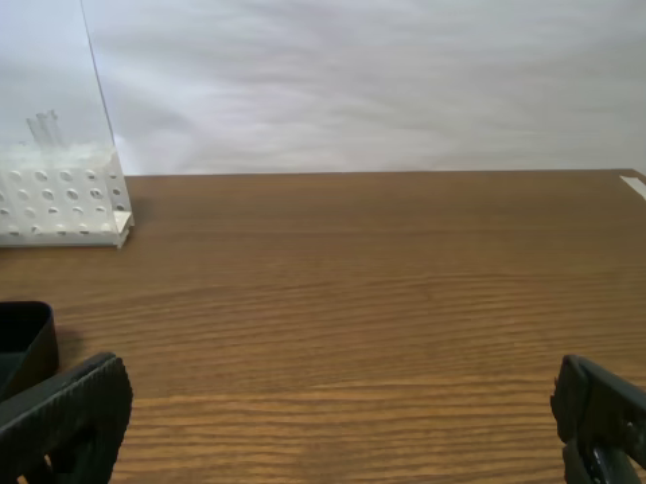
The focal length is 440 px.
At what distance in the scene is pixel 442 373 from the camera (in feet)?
1.055

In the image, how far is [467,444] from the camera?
0.890 feet

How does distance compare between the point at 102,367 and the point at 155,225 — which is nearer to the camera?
the point at 102,367

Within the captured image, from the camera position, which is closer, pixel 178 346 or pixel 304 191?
pixel 178 346

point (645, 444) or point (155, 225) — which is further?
point (155, 225)

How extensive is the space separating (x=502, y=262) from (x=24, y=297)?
44.8cm

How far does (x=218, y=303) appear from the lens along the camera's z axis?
38.6 cm

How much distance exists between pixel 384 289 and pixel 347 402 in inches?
5.21

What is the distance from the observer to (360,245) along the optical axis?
0.471 meters

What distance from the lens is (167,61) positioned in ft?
1.792

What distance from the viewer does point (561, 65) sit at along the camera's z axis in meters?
0.581

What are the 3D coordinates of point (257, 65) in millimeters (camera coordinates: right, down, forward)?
(-81, -221, 555)

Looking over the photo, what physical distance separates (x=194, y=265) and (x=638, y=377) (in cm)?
38.8

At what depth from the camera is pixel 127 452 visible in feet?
0.873

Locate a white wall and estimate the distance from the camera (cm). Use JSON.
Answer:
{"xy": [384, 81], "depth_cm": 57.5}

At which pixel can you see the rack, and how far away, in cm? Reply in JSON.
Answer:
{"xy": [22, 198], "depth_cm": 43.1}

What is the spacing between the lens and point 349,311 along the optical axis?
1.246ft

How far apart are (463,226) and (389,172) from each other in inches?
6.71

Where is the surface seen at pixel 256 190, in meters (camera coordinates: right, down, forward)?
(-0.087, -0.068, 0.584)
